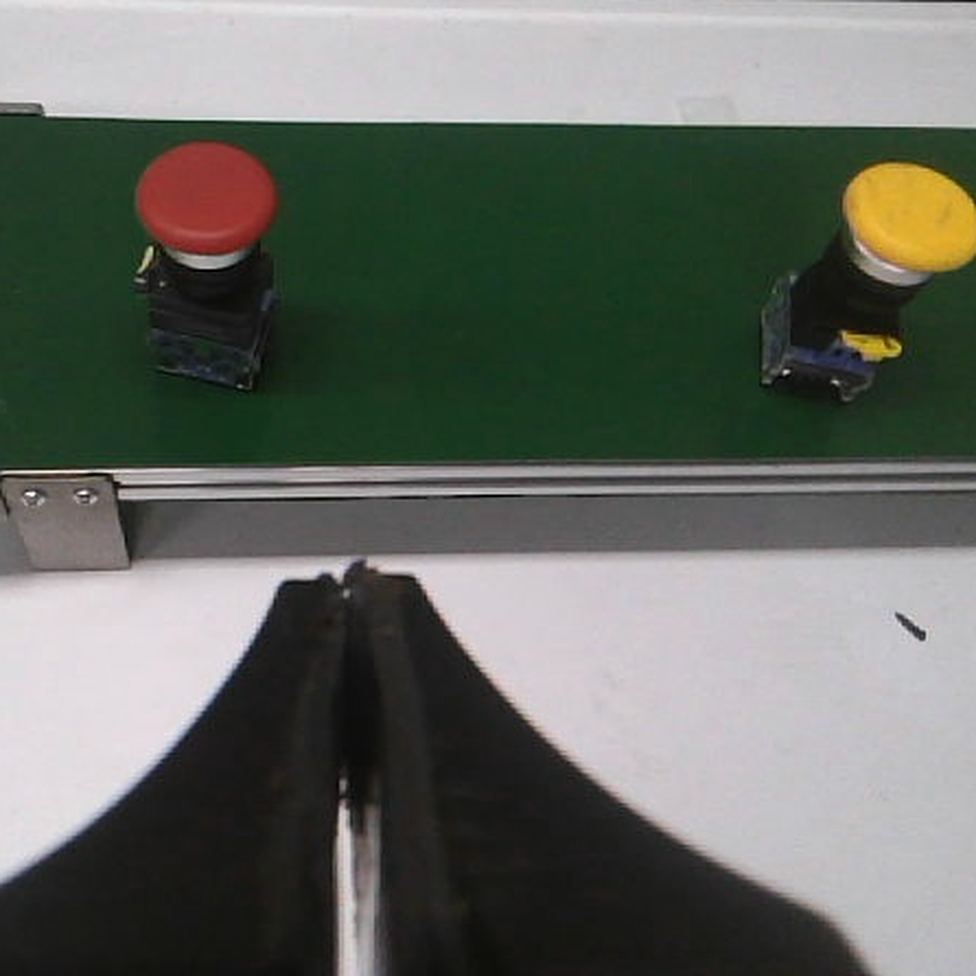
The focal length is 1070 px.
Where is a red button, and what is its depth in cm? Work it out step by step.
Location: (204, 198)
Edge pixels: (136, 199), (276, 199)
Size in the image = 276 - 136 = 140 px
Real size ≈ 3.8 cm
Depth = focal length · real size / size in the image = 1070 · 3.8 / 140 = 29.0 cm
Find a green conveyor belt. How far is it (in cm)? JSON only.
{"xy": [506, 292], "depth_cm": 37.2}
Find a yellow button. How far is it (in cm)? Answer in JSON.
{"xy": [915, 219], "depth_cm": 31.1}
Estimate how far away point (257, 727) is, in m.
0.084
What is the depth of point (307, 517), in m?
0.398
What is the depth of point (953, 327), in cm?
37.5
